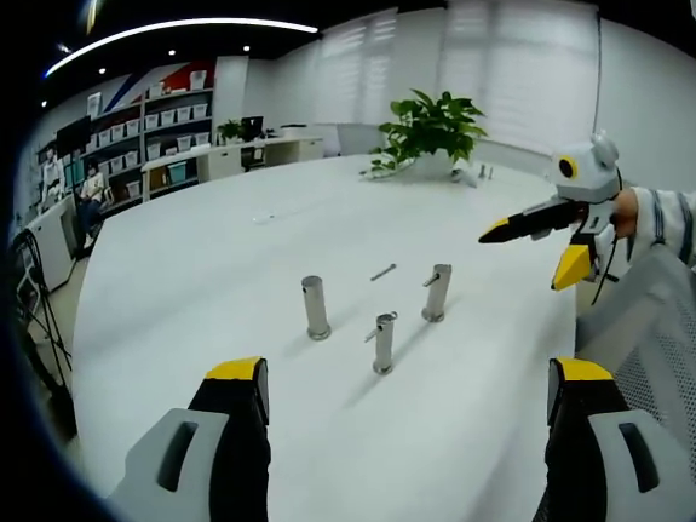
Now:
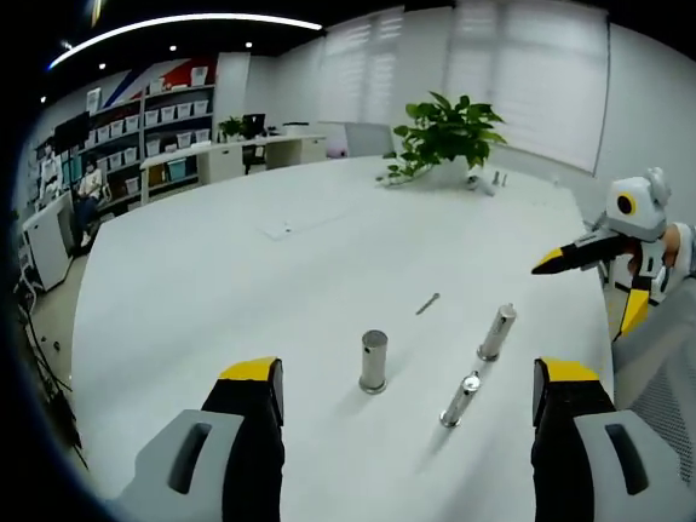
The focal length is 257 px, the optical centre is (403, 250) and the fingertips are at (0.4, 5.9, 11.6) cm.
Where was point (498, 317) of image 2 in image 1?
[433, 275]
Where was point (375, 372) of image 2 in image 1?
[316, 316]
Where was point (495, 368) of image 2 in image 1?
[439, 328]
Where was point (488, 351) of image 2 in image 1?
[432, 312]
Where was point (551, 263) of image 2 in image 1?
[497, 231]
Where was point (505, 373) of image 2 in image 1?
[447, 332]
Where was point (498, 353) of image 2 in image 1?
[442, 313]
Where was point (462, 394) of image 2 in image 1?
[377, 330]
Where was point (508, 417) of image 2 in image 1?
[445, 371]
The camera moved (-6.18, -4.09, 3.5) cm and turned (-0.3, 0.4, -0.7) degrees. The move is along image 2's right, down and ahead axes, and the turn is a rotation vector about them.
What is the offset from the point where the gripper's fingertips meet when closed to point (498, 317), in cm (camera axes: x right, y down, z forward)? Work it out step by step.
Match in image 1: (433, 275)
Lens distortion: too large to triangulate
Estimated depth ≈ 23.1 cm
Right of the camera ≈ 9.2 cm
Down from the camera ≈ 6.5 cm
Offset = (right, down, depth) − fingertips = (9.2, 6.5, 23.1) − (0.4, 5.9, 11.6) = (8.8, 0.6, 11.5) cm
Between the fingers? no
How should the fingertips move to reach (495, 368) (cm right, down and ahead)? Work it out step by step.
Match in image 1: (439, 328)
Lens distortion: too large to triangulate
Estimated depth ≈ 24.2 cm
Right of the camera ≈ 9.9 cm
Down from the camera ≈ 12.6 cm
Offset = (right, down, depth) − fingertips = (9.9, 12.6, 24.2) − (0.4, 5.9, 11.6) = (9.5, 6.7, 12.6) cm
Between the fingers? no
